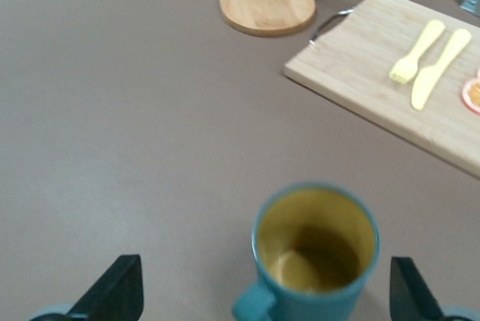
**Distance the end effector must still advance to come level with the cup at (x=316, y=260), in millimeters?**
approximately 186 millimeters

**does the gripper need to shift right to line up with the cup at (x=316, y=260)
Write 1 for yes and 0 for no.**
1

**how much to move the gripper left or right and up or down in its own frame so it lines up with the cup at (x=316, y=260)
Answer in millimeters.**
31 millimeters right, 72 millimeters down

